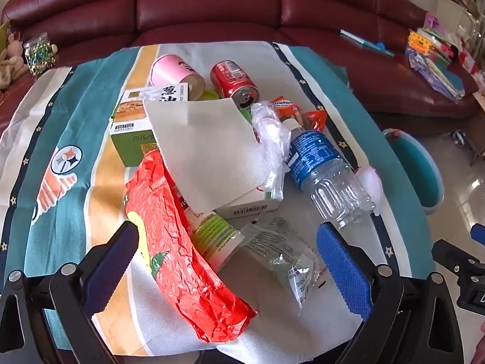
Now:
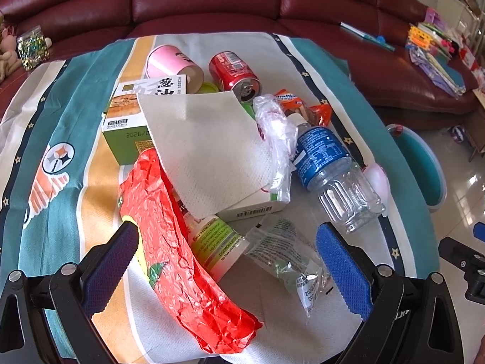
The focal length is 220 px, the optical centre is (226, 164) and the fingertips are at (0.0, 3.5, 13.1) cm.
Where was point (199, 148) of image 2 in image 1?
[199, 150]
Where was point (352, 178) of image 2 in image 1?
[343, 178]
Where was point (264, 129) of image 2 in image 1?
[259, 133]
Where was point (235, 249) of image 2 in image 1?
[231, 241]
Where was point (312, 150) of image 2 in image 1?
[304, 152]
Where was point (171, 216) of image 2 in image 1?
[173, 209]
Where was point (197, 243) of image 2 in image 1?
[196, 235]
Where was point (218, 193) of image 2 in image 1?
[216, 191]
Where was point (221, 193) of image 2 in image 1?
[219, 191]
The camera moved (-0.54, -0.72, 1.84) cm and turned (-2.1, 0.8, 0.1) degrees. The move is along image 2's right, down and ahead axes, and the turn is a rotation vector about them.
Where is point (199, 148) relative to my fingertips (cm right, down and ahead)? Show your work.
In image 1: (199, 150)
Lens distortion: small
Without the rotation = (199, 150) rotated by (2.1, -0.8, -0.1) degrees = (196, 142)
Parallax in y = 142 - 148 = -6 px, too small to triangulate
Depth by eye ~ 21.2 cm
Right of the camera = (x - centre x) * depth / focal length = (199 - 226) * 21.2 / 220 = -2.6 cm
Down from the camera = (y - centre y) * depth / focal length = (148 - 164) * 21.2 / 220 = -1.5 cm
Offset = (right, down, depth) - fingertips = (-2.6, -1.5, 21.2) - (0.0, 3.5, 13.1) = (-2.6, -5.0, 8.1) cm
Between the fingers? no
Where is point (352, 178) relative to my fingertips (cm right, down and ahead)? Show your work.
In image 1: (343, 178)
Lens distortion: too large to triangulate
Depth by eye ~ 19.0 cm
Right of the camera ~ 12.4 cm
Down from the camera ~ 1.5 cm
Offset = (right, down, depth) - fingertips = (12.4, 1.5, 19.0) - (0.0, 3.5, 13.1) = (12.4, -2.0, 5.9) cm
Between the fingers? no
